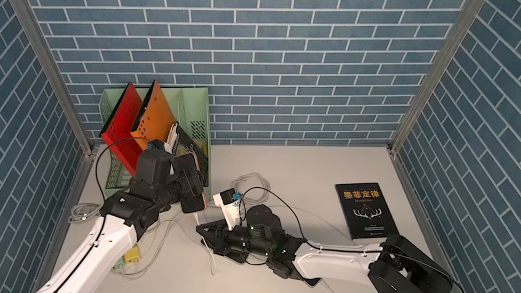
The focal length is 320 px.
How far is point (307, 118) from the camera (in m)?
1.179
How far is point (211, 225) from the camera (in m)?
0.779
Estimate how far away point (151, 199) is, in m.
0.594
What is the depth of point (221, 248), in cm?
73.2
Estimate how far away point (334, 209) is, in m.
1.062
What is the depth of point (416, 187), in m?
1.161
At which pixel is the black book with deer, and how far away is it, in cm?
(368, 199), 106.2 cm
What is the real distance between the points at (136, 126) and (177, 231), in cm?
34.7
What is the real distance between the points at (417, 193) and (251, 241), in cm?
76.0
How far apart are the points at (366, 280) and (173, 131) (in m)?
0.659
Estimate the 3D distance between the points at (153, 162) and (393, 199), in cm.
86.2
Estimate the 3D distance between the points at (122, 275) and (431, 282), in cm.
73.8
